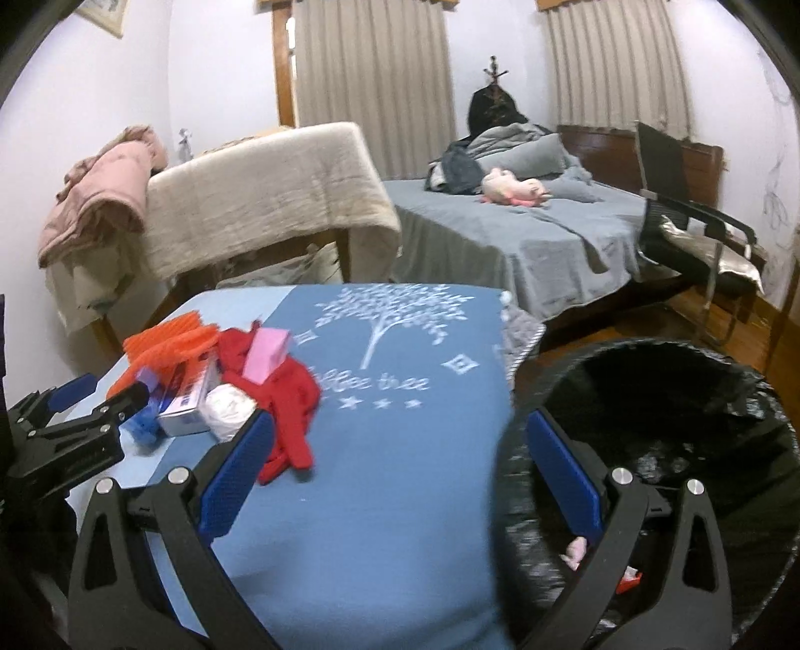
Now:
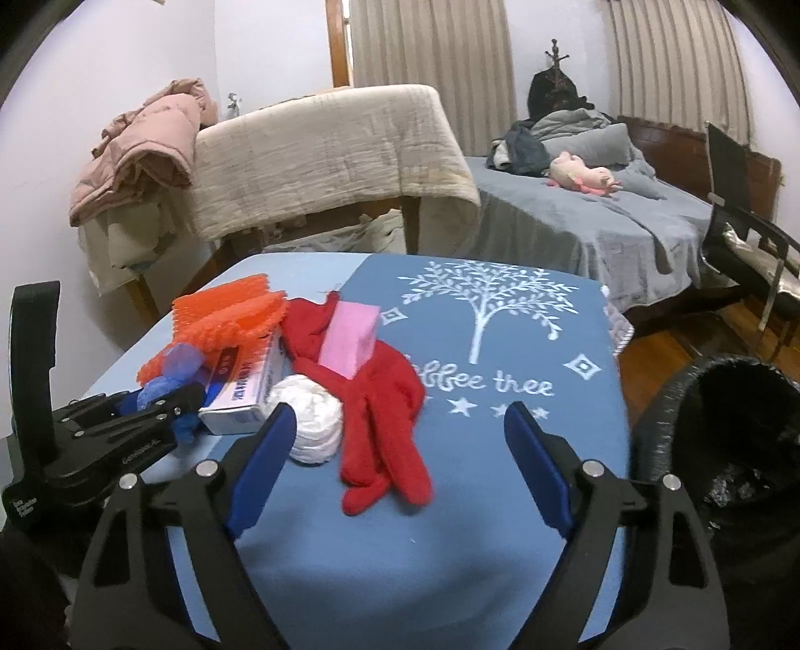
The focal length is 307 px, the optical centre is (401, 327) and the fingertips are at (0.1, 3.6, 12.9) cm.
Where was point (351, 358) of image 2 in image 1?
[264, 370]
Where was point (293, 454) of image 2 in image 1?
[219, 440]
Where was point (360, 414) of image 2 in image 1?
[267, 409]
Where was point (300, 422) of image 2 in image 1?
[224, 416]
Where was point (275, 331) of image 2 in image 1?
[212, 354]
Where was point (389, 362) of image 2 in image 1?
[290, 371]
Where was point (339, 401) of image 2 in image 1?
[254, 401]
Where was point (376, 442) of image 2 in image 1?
[278, 430]
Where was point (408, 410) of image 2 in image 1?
[303, 406]
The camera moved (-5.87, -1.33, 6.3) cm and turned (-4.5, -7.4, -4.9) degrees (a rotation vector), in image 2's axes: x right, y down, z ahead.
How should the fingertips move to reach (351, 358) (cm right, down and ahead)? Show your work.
Match in image 1: (264, 370)
Lens distortion: too large to triangulate
Depth by eye ≈ 22.2 cm
Right of the camera = (x - centre x) · depth / focal length = (351 - 401) · 22.2 / 307 = -3.6 cm
Down from the camera = (y - centre y) · depth / focal length = (358 - 327) · 22.2 / 307 = 2.2 cm
Offset = (right, down, depth) - fingertips = (-3.6, 2.2, 22.2) - (0.1, 3.6, 12.9) = (-3.7, -1.4, 9.3) cm
Would closing now pinch that exact spot? no
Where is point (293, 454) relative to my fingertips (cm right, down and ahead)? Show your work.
Match in image 1: (219, 440)
Lens distortion: too large to triangulate
Depth by eye ≈ 17.4 cm
Right of the camera ≈ -6.8 cm
Down from the camera ≈ 8.0 cm
Offset = (right, down, depth) - fingertips = (-6.8, 8.0, 17.4) - (0.1, 3.6, 12.9) = (-6.9, 4.4, 4.5) cm
Would closing now pinch that exact spot? no
